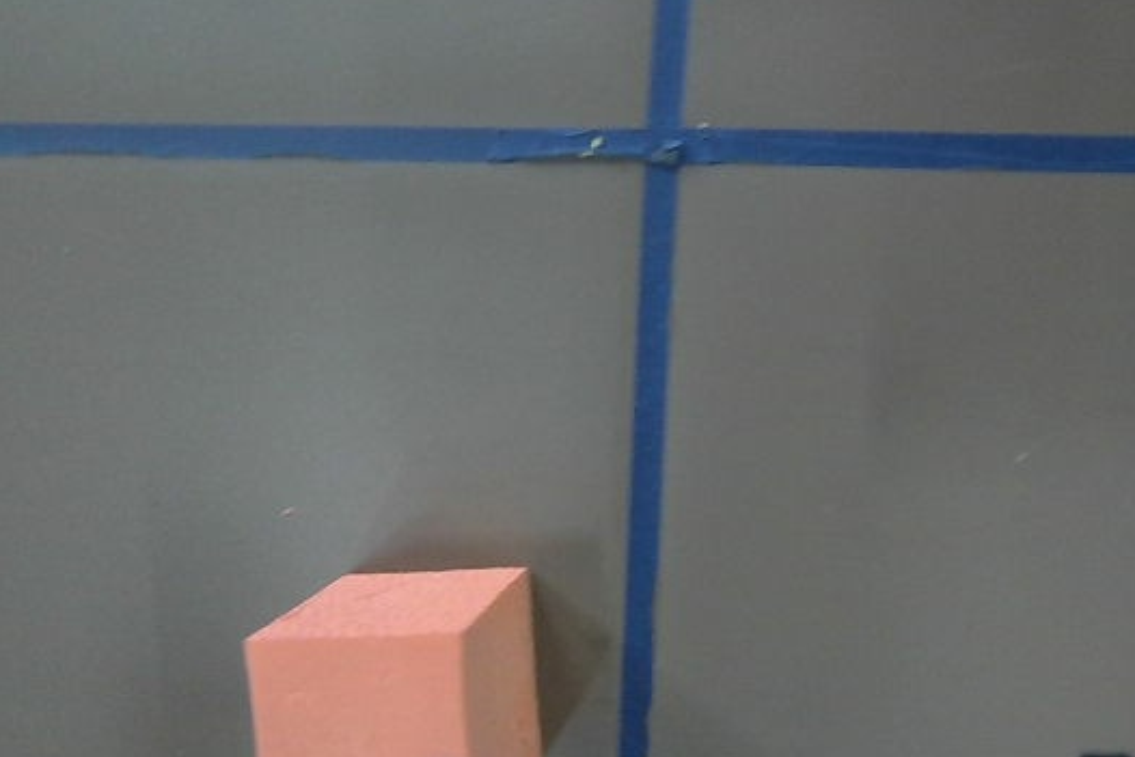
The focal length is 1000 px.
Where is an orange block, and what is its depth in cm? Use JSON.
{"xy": [391, 676], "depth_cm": 24.5}
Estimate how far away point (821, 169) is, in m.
0.279
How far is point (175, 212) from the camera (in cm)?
29.8
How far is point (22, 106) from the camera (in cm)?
29.8
